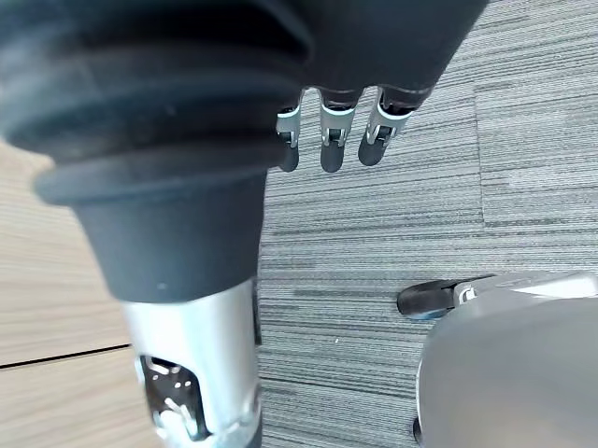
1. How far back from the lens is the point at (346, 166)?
65.6 cm
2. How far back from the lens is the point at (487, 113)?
56.3 cm
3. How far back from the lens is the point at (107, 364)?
43.0 cm
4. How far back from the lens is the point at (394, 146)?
62.1 cm
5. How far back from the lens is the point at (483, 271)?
52.2 cm
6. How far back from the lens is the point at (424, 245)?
56.3 cm
